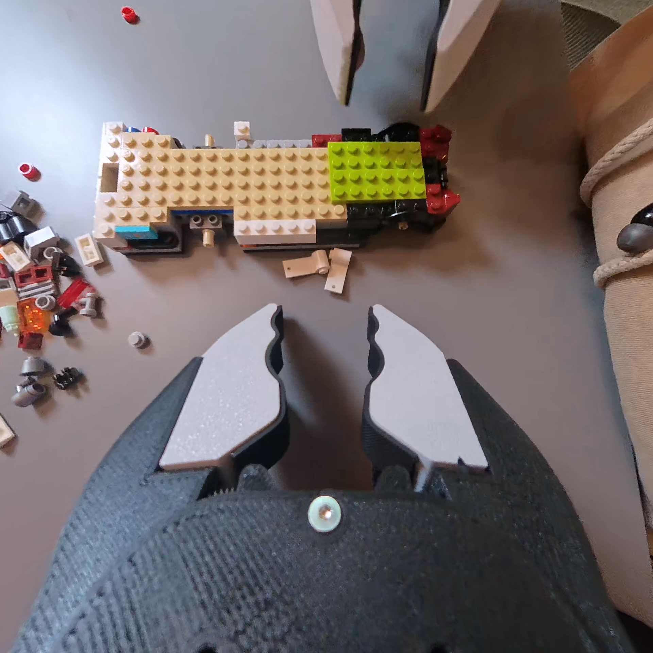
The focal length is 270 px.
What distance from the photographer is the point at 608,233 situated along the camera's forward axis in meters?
0.14

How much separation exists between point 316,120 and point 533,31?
6.53 inches

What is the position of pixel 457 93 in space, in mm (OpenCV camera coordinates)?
(84, -150, 177)

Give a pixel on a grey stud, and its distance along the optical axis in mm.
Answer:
[138, 340], 138 mm

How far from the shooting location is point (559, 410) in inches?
5.79

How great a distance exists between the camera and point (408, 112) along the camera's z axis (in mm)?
173

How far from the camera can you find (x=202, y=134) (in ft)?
0.54

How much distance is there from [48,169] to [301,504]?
222mm

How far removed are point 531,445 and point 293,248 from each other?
0.427 ft

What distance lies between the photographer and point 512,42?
0.18 m

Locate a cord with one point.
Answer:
(620, 266)

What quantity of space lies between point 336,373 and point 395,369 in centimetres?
6.0

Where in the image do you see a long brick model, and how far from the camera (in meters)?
[229,177], 0.140 meters

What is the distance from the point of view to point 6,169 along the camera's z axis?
6.07 inches

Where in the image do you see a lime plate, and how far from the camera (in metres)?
(376,171), 0.139 metres

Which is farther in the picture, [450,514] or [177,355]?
[177,355]

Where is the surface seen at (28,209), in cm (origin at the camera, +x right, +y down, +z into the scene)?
(-16.3, -6.4, 15.0)

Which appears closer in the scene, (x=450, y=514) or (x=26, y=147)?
(x=450, y=514)

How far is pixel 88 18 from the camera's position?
172 mm

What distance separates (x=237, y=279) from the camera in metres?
0.15

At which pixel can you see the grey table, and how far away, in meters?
[495, 318], 0.154 meters
